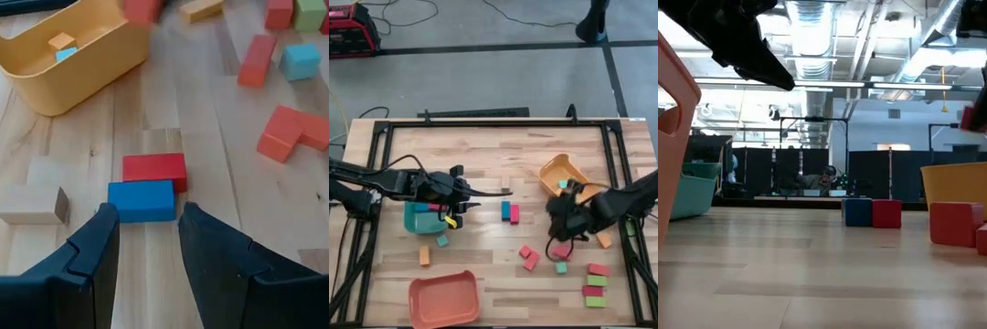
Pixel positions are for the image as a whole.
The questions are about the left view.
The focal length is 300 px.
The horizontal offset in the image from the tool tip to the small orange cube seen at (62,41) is 9.2 cm left.
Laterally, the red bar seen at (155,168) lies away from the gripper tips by 2.3 cm right.
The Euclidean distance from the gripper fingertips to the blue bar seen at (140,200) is 15.7 cm.
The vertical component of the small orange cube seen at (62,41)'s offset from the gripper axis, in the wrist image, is 8.0 cm up.
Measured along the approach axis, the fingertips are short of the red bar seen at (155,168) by 16.9 cm.
